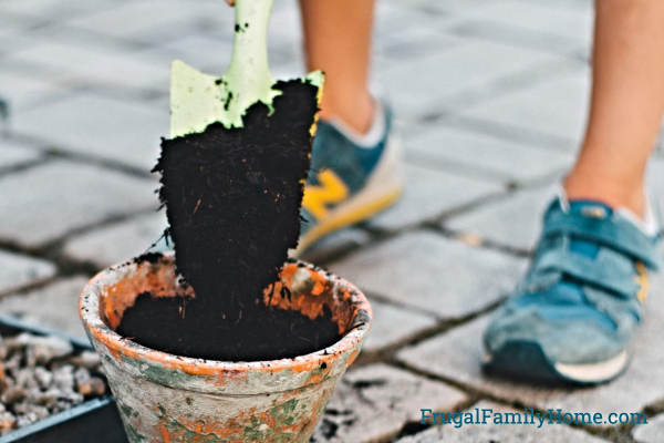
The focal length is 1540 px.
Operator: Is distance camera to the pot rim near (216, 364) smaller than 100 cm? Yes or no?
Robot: Yes
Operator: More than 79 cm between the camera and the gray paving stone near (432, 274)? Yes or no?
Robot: Yes
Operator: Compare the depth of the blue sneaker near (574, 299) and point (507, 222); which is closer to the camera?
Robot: blue sneaker near (574, 299)
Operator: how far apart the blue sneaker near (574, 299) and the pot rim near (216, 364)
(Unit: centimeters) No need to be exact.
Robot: 29
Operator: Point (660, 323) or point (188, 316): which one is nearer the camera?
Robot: point (188, 316)
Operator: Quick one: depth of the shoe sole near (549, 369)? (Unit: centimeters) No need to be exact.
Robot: 91
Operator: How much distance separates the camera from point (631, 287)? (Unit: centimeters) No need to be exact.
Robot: 95
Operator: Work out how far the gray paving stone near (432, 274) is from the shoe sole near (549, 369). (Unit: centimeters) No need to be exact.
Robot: 18
